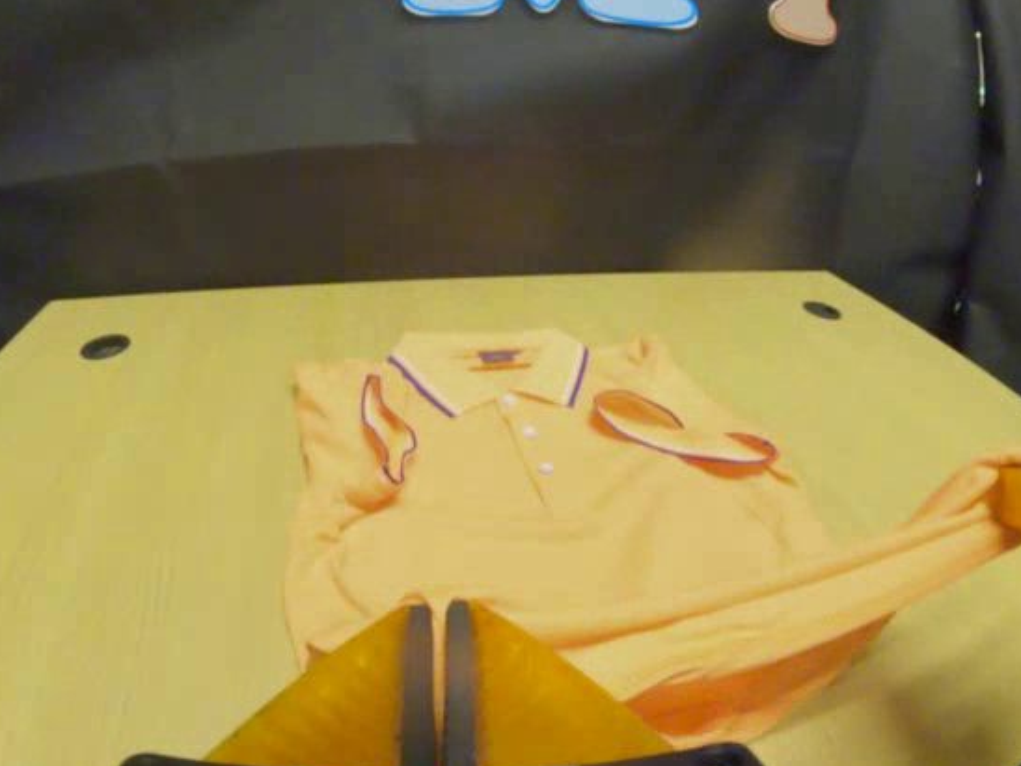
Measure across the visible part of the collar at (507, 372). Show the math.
Real size ≈ 16.8 cm
Endpoints: (403, 375), (586, 370)
Apparent size = √((586 − 403)² + (375 − 370)²) = 183 px
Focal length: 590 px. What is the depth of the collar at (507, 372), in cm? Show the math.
Distance from the camera = focal length × real size / apparent size = 590 × 16.8 / 183 = 54.2 cm
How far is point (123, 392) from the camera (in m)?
0.524
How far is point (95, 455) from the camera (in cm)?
43.3
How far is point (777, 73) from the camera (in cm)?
69.0
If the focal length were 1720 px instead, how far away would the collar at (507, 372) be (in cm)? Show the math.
Distance from the camera = focal length × real size / apparent size = 1720 × 16.8 / 183 = 157.9 cm
